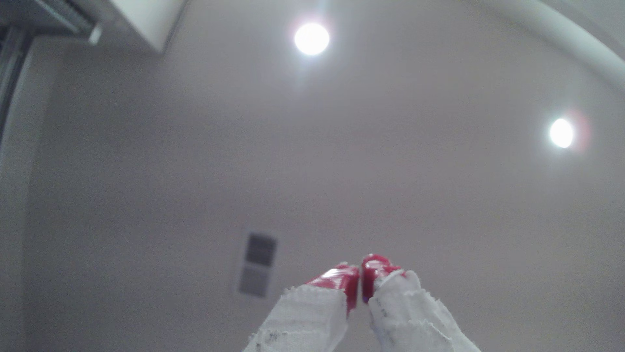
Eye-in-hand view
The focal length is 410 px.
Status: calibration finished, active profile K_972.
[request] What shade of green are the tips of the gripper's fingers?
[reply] The fingertips are not green; they are red.
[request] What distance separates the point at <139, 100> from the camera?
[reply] Approximately 5 feet.
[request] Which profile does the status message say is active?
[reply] The active profile is K_972.
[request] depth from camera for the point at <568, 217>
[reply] Roughly 6 feet.
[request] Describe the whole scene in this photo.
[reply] The camera looks up at a plain grey ceiling with bright round lights and a dark rectangular fixture. The gripper's fingers reach in from the bottom edge, and parts of pale structures show in the upper corners.
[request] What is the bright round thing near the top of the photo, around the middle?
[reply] It is a light that is switched on.
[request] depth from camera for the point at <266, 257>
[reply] That's 6 feet.
